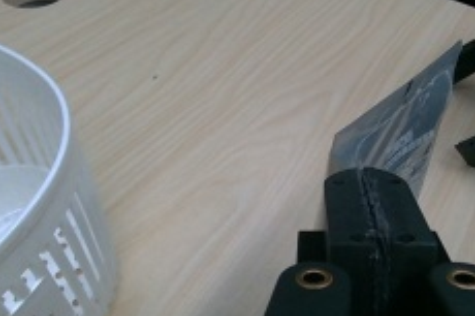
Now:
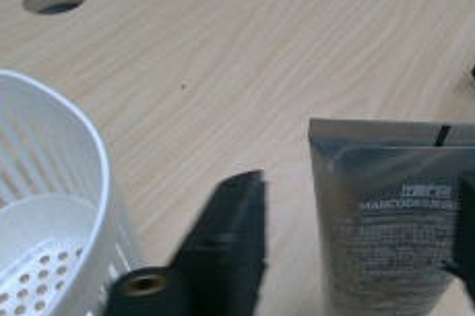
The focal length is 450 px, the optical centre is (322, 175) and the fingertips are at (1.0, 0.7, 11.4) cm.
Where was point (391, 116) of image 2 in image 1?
[352, 108]
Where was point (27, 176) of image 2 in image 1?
[1, 153]
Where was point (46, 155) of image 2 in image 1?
[19, 133]
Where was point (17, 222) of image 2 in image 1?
out of view
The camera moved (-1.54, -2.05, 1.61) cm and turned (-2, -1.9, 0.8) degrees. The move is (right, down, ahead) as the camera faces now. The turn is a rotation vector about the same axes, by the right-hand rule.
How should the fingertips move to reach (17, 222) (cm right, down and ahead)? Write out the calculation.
In image 1: out of view, so can't triangulate
Estimated depth ~ 21.5 cm
Right of the camera = (x - centre x) * depth / focal length = (17 - 322) * 21.5 / 450 = -14.6 cm
Down from the camera = (y - centre y) * depth / focal length = (222 - 175) * 21.5 / 450 = 2.2 cm
Offset = (right, down, depth) - fingertips = (-14.6, 2.2, 21.5) - (1.0, 0.7, 11.4) = (-15.6, 1.5, 10.1) cm
Would the fingertips close on that exact spot? no
